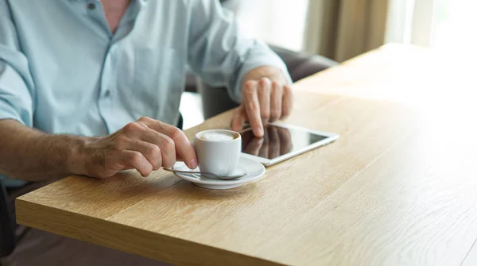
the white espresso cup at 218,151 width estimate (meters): 0.07
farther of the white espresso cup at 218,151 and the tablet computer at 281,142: tablet computer
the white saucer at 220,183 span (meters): 0.12
